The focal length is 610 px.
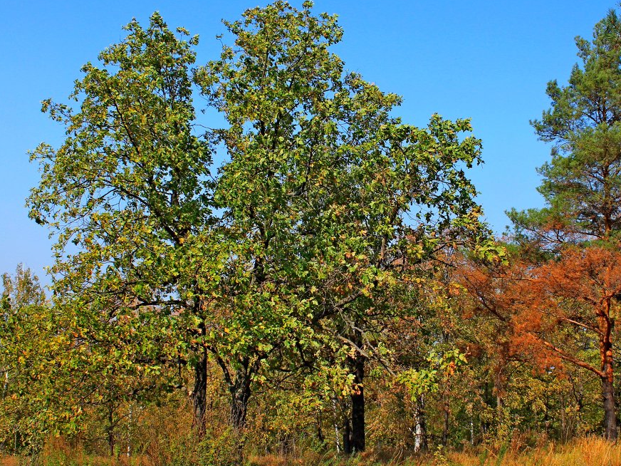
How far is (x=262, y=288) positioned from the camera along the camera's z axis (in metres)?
12.1

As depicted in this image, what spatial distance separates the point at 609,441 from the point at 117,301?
11577 mm

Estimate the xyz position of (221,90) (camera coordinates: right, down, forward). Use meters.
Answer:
(-2.10, -3.41, 14.67)

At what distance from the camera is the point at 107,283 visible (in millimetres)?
11866

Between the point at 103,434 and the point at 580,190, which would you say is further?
the point at 580,190

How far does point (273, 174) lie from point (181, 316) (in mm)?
3460

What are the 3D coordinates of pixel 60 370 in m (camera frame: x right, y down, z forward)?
(-4.78, 2.65, 12.07)

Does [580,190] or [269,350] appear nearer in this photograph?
[269,350]

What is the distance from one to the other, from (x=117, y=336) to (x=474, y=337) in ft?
56.9

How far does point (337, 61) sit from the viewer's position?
47.6 ft

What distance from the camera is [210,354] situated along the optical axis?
1186cm

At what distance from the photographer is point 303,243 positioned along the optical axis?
40.9 ft

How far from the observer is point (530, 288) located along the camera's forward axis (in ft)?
74.3

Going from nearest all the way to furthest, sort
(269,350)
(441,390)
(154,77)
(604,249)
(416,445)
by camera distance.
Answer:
(269,350) → (154,77) → (441,390) → (604,249) → (416,445)

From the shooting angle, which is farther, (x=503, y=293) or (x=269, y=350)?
(x=503, y=293)

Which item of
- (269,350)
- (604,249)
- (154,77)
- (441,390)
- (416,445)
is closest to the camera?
(269,350)

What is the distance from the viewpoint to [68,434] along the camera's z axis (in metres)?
12.3

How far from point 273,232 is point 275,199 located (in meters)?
0.69

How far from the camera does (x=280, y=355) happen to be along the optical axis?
13.5 metres

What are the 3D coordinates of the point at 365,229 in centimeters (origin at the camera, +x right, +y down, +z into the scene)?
(119, -8, 1301)

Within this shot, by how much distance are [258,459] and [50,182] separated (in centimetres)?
720

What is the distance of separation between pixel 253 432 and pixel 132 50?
28.5 ft

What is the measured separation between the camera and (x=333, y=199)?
1359cm
